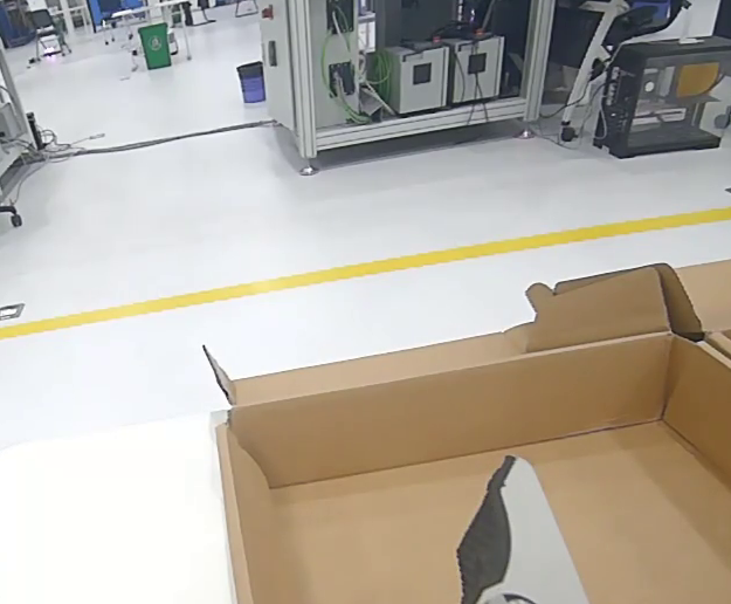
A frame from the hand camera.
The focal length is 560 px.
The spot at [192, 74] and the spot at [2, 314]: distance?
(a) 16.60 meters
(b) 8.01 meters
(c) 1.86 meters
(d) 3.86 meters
d
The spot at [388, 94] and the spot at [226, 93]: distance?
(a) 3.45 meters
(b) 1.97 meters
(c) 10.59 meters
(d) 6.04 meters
b
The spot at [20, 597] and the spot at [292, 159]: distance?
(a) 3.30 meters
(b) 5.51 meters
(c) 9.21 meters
a
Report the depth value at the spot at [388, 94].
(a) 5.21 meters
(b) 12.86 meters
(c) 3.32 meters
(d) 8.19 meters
c
